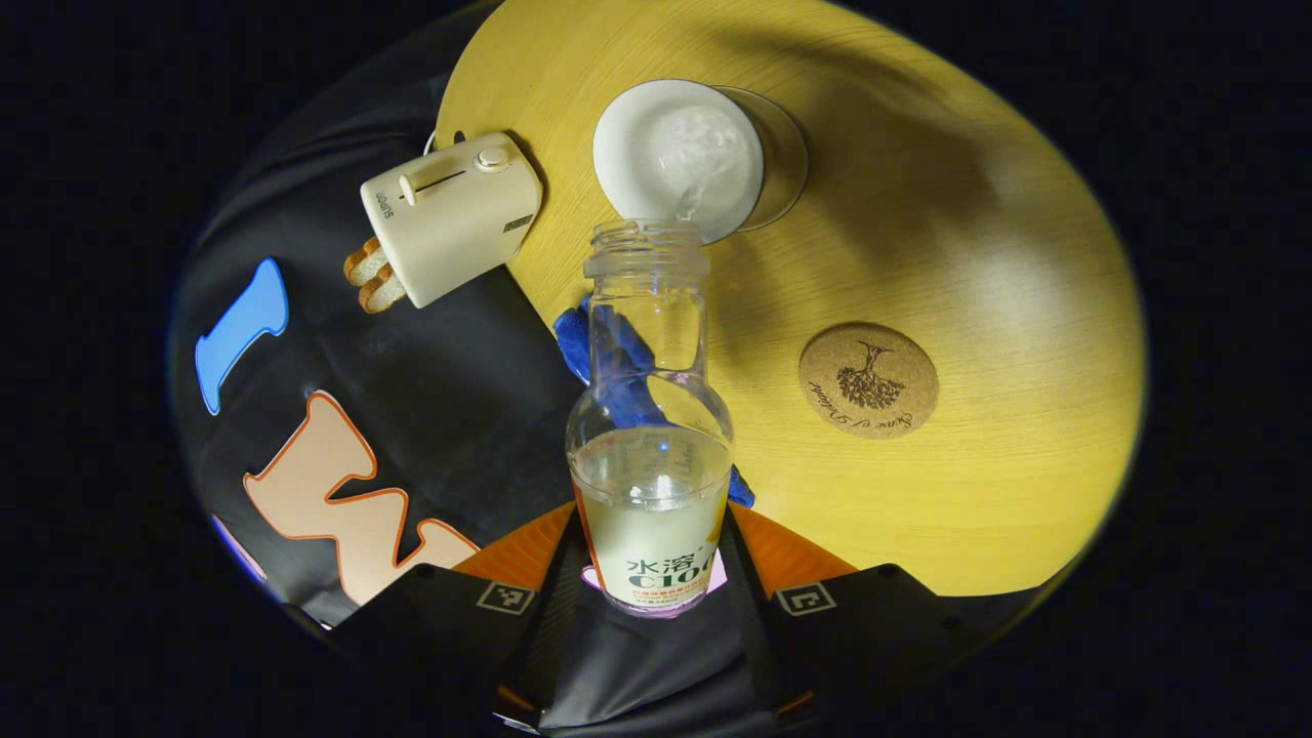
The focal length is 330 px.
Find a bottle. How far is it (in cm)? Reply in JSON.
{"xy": [649, 437], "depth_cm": 9.0}
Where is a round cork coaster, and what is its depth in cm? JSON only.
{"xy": [867, 372], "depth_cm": 16.1}
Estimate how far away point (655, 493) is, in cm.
8.9
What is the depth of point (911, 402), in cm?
14.6
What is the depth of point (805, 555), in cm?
8.3
